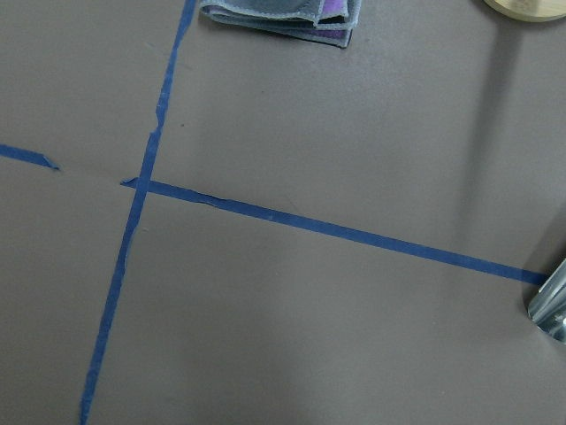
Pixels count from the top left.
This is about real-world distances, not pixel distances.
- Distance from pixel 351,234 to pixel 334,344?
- About 9.4 centimeters
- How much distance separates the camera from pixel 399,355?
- About 34.2 centimeters
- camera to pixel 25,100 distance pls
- About 35.3 centimeters
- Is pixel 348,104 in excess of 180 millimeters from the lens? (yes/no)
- Yes
